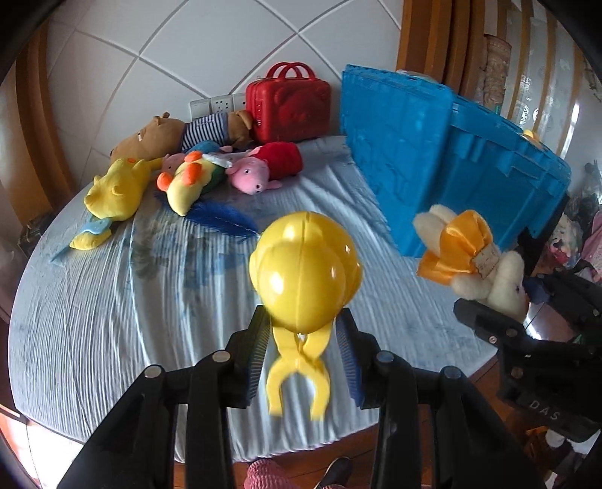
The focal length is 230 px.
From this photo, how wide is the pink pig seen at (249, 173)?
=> Probably around 0.087 metres.
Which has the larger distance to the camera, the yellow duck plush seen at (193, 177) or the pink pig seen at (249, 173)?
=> The pink pig is further away.
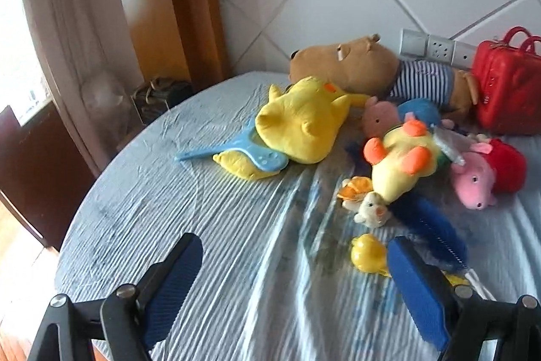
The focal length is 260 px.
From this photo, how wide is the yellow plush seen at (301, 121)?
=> Probably around 0.141 metres.
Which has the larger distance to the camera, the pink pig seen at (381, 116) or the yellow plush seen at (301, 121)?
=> The pink pig is further away.
